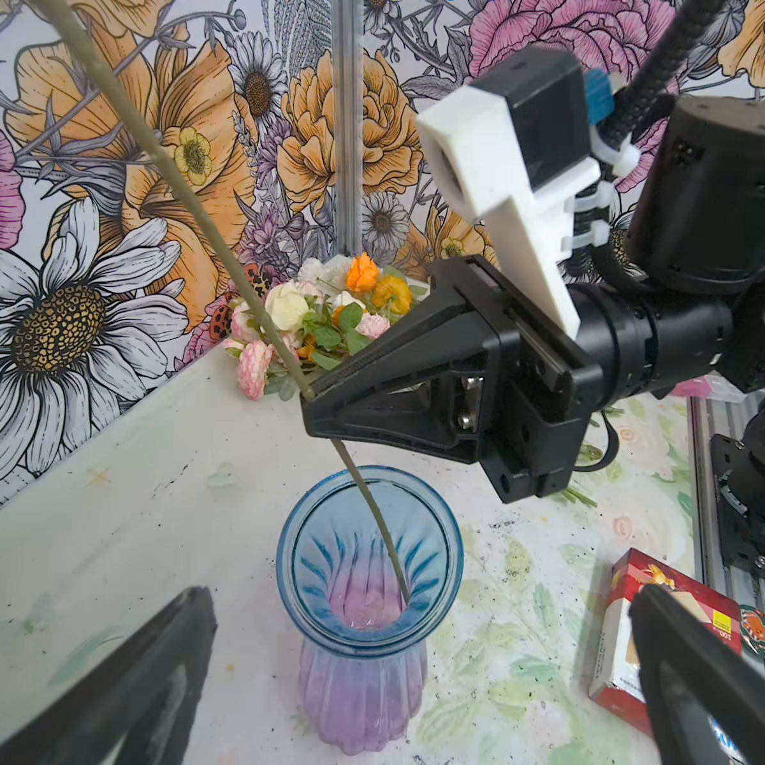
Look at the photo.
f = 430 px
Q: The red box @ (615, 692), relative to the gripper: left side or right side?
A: I'd say right.
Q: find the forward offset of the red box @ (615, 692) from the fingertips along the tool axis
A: 14.4 centimeters more.
